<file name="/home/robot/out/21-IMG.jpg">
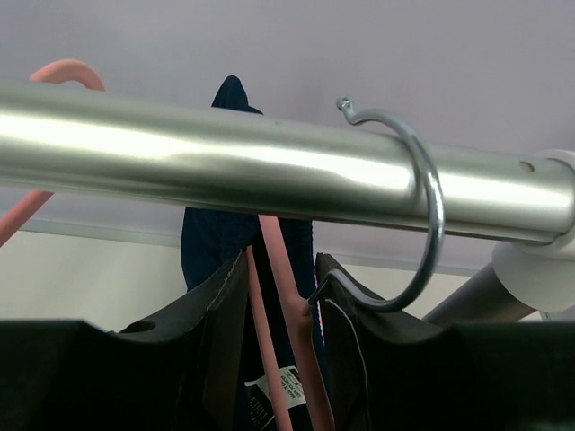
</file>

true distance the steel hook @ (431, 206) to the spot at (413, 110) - 0.363 metres.
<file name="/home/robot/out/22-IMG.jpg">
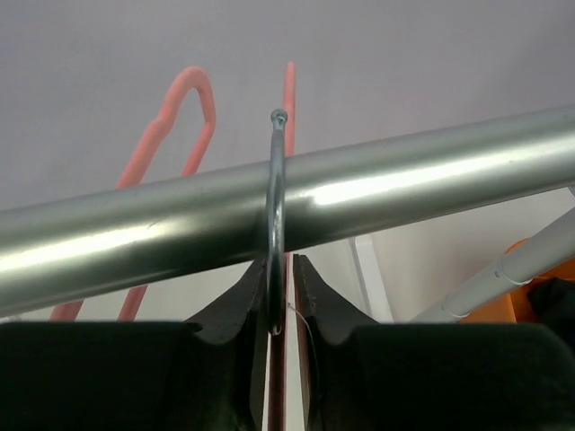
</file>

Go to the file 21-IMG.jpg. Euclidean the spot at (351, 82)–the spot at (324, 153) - 0.328 metres.
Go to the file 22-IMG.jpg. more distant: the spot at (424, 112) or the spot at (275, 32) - The spot at (424, 112).
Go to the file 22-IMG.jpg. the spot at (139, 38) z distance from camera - 0.324 metres.
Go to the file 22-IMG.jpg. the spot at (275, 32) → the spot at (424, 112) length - 0.282 metres.
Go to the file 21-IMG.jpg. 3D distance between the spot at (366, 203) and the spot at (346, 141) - 0.015 metres.
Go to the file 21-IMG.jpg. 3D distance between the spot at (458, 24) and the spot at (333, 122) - 0.156 metres.
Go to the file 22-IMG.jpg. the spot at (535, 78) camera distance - 0.525 metres.
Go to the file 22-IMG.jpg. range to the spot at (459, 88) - 0.501 metres.
